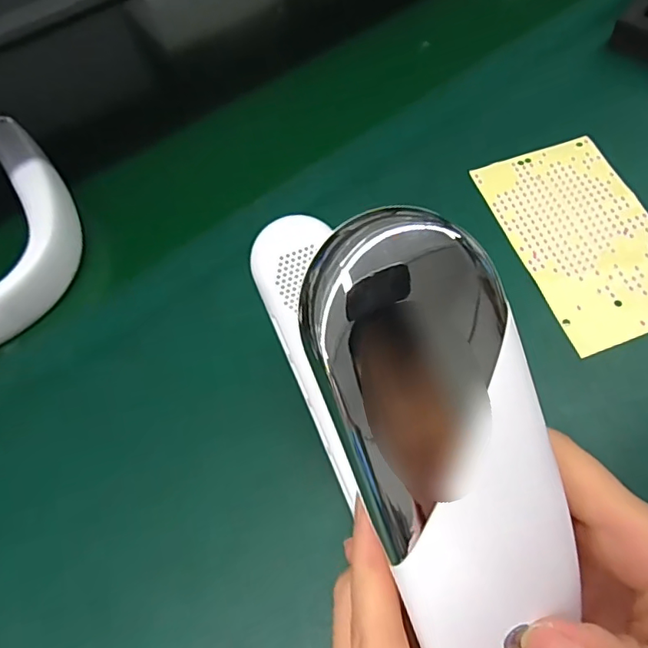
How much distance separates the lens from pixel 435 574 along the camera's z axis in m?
0.13

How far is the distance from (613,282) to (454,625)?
0.31 meters

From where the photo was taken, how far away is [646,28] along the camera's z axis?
0.45 metres

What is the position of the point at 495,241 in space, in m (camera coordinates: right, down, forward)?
(0.137, -0.065, 0.394)

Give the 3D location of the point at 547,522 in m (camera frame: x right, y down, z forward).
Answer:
(0.062, 0.054, 0.140)

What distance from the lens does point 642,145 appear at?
0.42 meters

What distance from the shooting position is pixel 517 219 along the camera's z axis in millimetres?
403

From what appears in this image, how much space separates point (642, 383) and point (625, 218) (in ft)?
0.46

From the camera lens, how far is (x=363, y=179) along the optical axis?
0.45 meters

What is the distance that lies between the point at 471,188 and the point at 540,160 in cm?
6.8

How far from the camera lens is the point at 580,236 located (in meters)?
0.39

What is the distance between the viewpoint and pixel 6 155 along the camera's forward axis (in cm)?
48.2

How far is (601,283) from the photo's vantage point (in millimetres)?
362

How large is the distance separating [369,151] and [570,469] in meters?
0.39

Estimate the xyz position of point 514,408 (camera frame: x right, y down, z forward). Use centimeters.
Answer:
(5.0, 2.2, 13.2)

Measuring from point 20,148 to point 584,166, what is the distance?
0.48 m

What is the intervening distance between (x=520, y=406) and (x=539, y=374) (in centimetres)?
23.2

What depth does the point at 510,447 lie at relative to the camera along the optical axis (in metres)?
0.13
